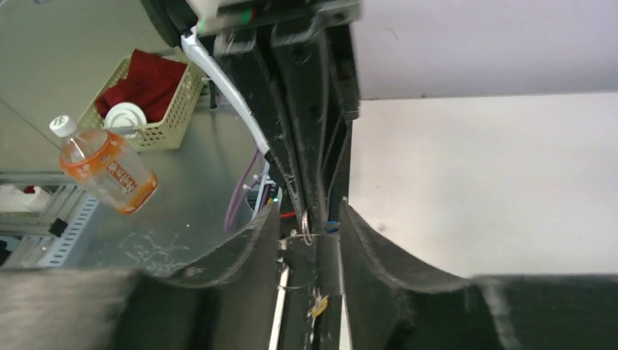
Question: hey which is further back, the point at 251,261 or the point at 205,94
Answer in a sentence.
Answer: In this photo, of the point at 251,261 and the point at 205,94, the more distant one is the point at 205,94.

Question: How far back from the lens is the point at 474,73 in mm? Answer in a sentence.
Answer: From the viewpoint of this photo, the point at 474,73 is 674 millimetres away.

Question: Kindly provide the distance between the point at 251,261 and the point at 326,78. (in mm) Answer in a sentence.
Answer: The point at 326,78 lies at a distance from the point at 251,261 of about 101 millimetres.

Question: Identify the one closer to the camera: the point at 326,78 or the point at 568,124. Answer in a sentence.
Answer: When the point at 326,78 and the point at 568,124 are compared by distance to the camera, the closer is the point at 326,78.

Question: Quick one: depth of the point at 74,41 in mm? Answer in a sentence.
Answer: In camera coordinates, the point at 74,41 has a depth of 1064 millimetres.

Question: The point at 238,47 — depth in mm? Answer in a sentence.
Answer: The point at 238,47 has a depth from the camera of 140 millimetres.

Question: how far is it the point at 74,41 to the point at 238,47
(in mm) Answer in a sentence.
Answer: The distance from the point at 74,41 to the point at 238,47 is 1273 millimetres.

